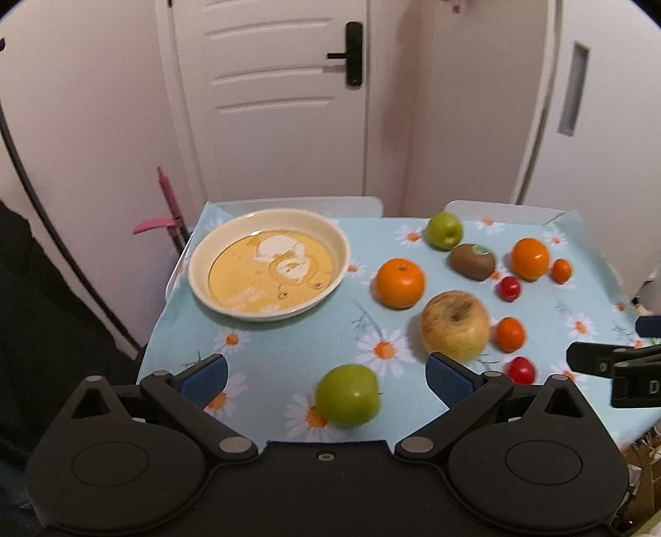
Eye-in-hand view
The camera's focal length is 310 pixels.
- Where along the depth axis is the small round green apple seen at <348, 395>, counting from the camera?
A. 50.2 cm
B. 23.0 cm
- B
- Who's closer to the camera, the spot at pixel <361, 103> or the spot at pixel <548, 303>?
A. the spot at pixel <548, 303>
B. the spot at pixel <361, 103>
- A
- Say the depth of the white panelled door seen at <273, 103>.
A. 107.7 cm
B. 61.9 cm
C. 20.4 cm
D. 35.5 cm
- A
